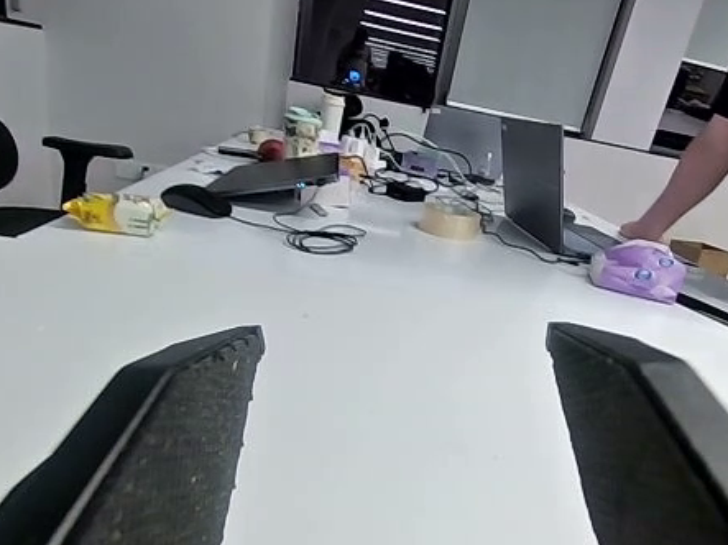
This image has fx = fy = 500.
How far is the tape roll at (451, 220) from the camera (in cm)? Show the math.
Real size ≈ 10.6 cm
Edges: (425, 210), (480, 227)
Size in the image = sqrt((480 - 425)^2 + (227 - 210)^2) = 58 px
Depth = focal length * real size / size in the image = 500 * 10.6 / 58 = 91.4 cm
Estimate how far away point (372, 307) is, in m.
0.538
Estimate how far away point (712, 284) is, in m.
0.960
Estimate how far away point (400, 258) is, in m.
0.727
